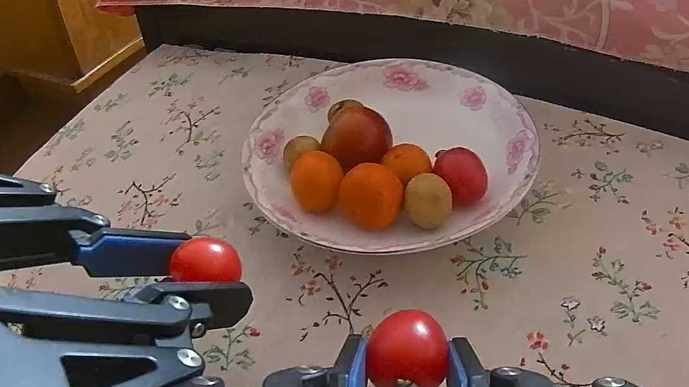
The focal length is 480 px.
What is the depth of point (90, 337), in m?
0.097
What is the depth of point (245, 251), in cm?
26.9
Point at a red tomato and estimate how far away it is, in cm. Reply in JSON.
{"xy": [200, 259], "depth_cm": 16.6}
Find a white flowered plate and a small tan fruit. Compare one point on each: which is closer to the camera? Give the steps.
White flowered plate: at (437, 107), depth: about 33.1 cm
Small tan fruit: at (426, 199), depth: about 24.9 cm
Compare the depths: 24.9 < 33.1
Closer: small tan fruit
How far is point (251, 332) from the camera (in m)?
0.234
